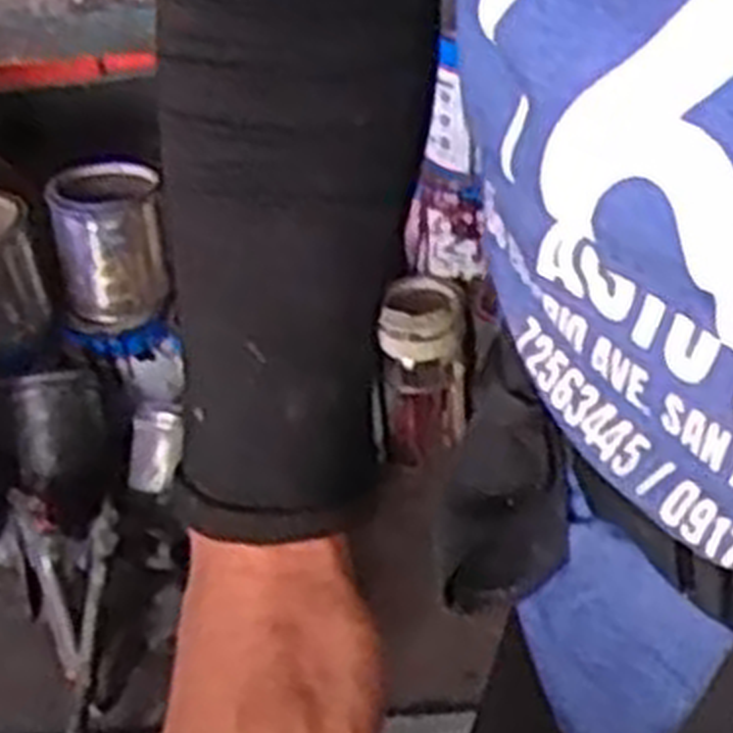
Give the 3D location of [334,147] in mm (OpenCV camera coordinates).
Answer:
(-9, -65, 389)

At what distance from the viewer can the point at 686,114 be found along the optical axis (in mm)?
210

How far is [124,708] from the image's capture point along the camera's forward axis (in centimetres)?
102.4

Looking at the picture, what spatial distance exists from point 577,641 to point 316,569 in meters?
0.081

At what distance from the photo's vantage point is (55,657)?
1074 millimetres

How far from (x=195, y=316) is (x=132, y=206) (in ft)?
2.530

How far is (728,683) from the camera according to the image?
304 millimetres

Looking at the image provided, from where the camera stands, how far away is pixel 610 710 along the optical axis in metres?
0.372

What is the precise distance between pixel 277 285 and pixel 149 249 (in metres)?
0.819

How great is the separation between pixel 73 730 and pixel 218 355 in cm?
67.5

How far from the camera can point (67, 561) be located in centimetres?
110.1

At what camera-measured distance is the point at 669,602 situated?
0.317 meters

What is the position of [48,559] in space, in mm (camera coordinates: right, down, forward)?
(-242, 147, 1049)

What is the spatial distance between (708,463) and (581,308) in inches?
1.70

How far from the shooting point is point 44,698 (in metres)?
1.054

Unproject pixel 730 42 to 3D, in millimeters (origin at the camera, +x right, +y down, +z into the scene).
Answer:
(57, -51, 199)

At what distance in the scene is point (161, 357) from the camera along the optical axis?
122.1cm
